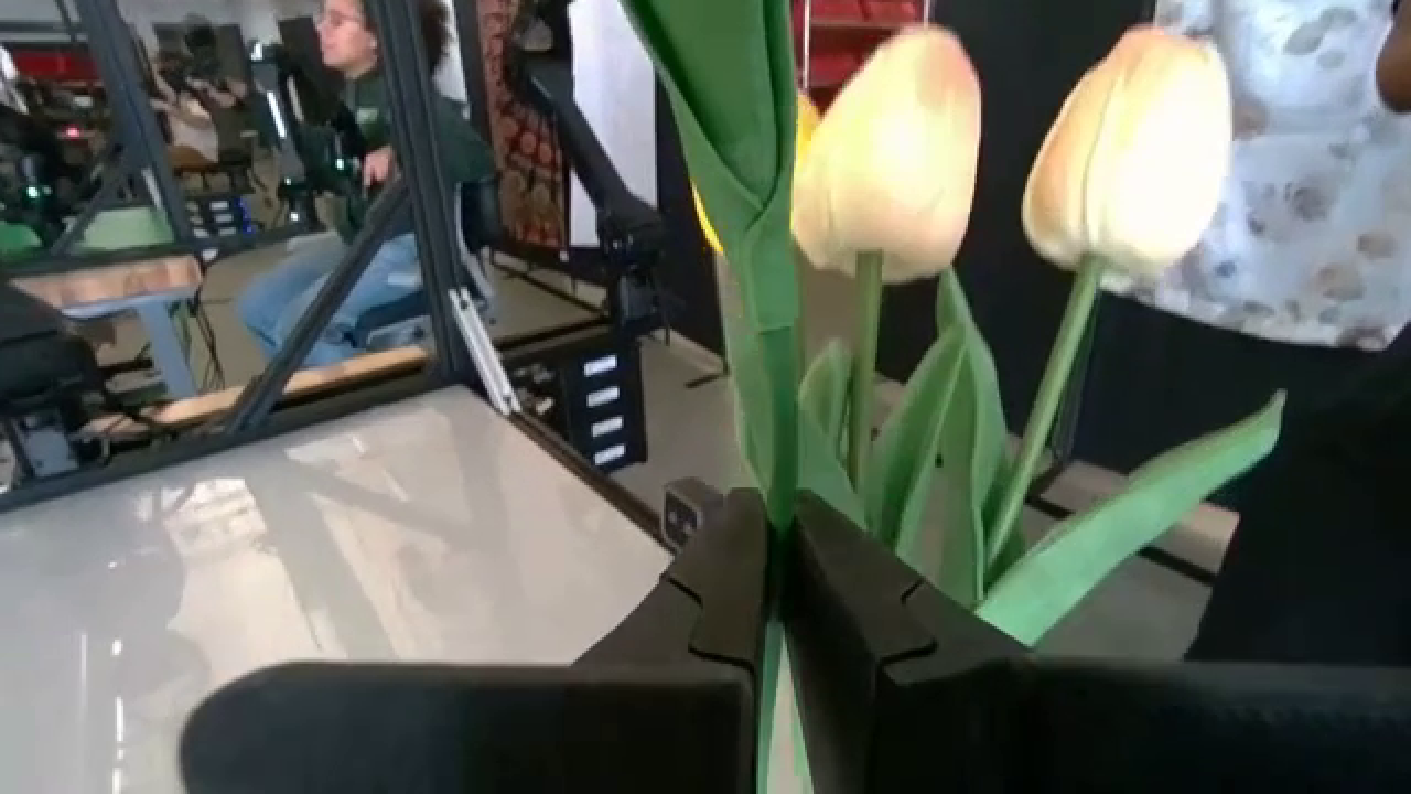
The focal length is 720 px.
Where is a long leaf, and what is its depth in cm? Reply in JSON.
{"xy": [1085, 548], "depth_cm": 14.2}
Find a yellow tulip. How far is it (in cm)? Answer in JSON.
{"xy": [1134, 155], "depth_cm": 12.7}
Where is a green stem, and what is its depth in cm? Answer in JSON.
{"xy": [1090, 267], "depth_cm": 14.0}
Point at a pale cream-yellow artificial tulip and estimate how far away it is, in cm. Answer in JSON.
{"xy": [885, 179], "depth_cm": 11.6}
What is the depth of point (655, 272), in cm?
94.1
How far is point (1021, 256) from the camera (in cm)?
213.2
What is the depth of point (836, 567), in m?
0.08
